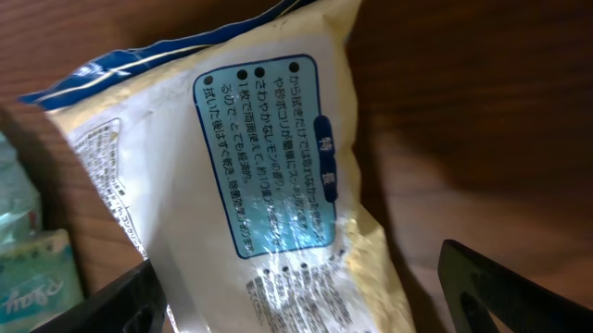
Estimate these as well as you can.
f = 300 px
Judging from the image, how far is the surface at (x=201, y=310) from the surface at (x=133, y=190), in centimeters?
It comes to 4 cm.
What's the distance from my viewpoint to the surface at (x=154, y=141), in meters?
Maybe 0.09 m.
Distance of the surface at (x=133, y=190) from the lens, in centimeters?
9 cm.
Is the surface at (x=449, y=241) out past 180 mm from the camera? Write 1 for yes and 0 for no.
0
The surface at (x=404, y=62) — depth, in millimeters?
The camera is 117 mm from the surface at (x=404, y=62).
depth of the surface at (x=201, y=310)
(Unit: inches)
4 in from the camera.
